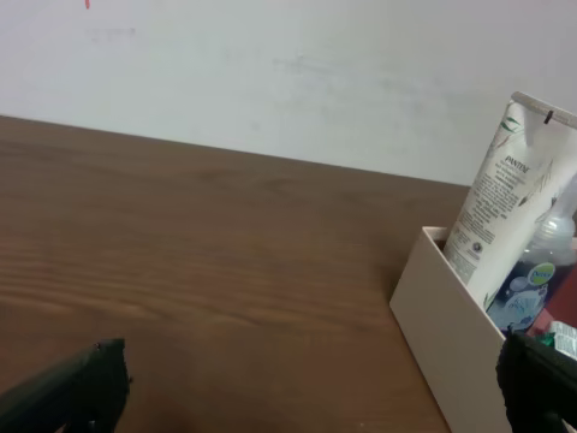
Q: If each object's y is its pixel distance from the top edge of the image, which is farther from zero, the bottle seen at column 541, row 270 or the tube?
A: the bottle
Q: Relative to the tube, is the camera's pointing error a rightward one?
A: no
